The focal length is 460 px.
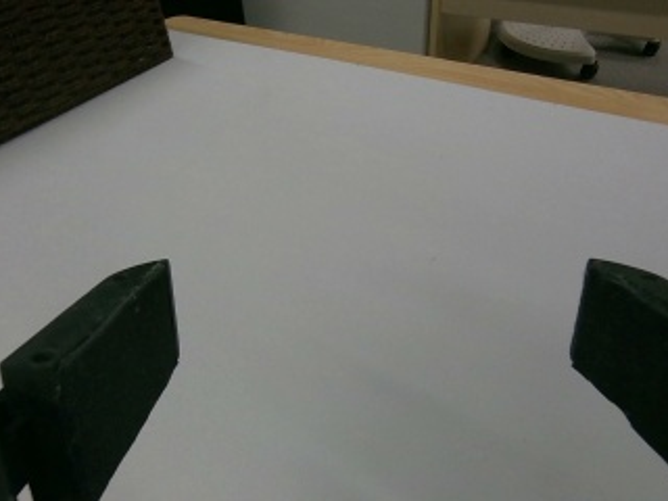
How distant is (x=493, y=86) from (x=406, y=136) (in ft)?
0.464

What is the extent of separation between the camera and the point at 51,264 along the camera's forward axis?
292mm

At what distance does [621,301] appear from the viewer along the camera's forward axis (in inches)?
3.29

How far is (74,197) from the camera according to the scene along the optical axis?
1.127ft

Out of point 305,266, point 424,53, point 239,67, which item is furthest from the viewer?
point 424,53

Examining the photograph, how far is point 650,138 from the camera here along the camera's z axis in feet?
1.103

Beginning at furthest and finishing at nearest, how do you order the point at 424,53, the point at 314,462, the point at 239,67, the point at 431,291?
the point at 424,53 > the point at 239,67 > the point at 431,291 > the point at 314,462

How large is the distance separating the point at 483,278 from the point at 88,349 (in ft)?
0.727

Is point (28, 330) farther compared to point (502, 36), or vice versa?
point (502, 36)

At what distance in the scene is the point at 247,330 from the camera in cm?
24.1

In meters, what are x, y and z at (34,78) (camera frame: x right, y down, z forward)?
(-0.275, -0.158, 0.413)

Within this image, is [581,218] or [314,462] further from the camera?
[581,218]

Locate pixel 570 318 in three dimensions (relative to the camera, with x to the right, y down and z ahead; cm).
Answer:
(12.0, 3.4, 22.9)

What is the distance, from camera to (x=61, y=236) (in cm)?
31.1

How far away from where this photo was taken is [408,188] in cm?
31.7

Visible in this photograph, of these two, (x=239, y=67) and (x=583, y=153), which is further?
(x=239, y=67)

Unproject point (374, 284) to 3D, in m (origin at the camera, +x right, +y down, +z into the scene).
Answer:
(0.023, 0.019, 0.257)

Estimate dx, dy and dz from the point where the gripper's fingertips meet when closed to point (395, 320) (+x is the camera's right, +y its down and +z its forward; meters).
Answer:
(0.024, 0.030, 0.125)

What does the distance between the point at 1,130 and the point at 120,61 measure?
0.138m

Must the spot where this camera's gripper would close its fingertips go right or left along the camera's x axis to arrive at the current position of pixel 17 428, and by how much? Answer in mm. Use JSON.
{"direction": "left", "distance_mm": 51}

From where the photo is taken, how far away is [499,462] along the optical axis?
18.3cm

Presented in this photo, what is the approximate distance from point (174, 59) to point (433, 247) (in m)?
0.419

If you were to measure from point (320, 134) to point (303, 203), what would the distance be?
0.091 m

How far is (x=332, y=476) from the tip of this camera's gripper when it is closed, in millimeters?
112

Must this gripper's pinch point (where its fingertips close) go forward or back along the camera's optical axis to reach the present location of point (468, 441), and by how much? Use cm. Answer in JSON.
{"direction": "forward", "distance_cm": 7.7}

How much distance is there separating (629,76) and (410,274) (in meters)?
1.731

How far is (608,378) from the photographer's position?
8.8 cm
